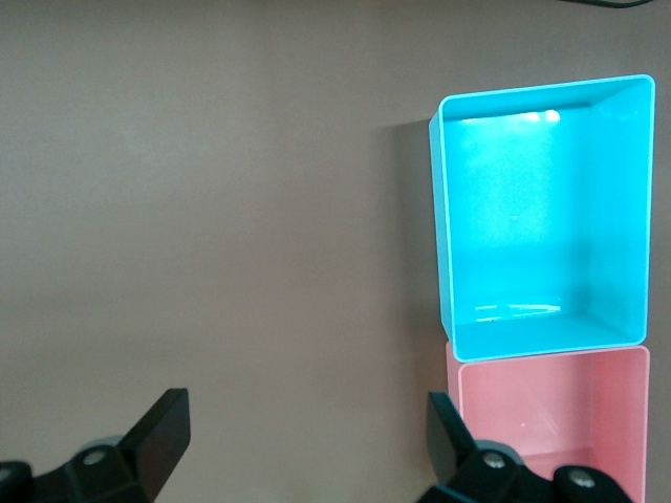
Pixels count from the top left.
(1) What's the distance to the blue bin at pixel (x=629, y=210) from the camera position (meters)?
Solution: 0.501 meters from the camera.
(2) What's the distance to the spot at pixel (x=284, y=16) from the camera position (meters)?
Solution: 0.527 meters from the camera.
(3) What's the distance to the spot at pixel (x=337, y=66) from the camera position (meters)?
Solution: 0.538 meters from the camera.
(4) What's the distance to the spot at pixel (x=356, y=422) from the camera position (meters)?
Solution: 0.627 meters from the camera.
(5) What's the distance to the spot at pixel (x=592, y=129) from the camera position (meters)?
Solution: 0.548 meters from the camera.
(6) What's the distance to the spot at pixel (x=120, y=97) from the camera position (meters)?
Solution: 0.546 meters from the camera.
